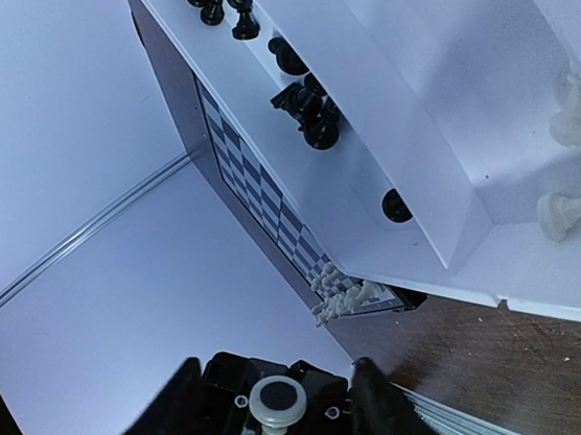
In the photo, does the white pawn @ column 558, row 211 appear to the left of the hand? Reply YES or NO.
NO.

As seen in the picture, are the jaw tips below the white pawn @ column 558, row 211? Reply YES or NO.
YES.

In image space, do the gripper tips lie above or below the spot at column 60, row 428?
The gripper tips appear above the spot at column 60, row 428 in the camera image.

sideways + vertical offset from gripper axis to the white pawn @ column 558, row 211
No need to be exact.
It's 0.09 m right and 0.05 m up in the gripper's frame.

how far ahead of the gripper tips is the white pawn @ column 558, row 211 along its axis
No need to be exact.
Roughly 0.01 m ahead of the tips.

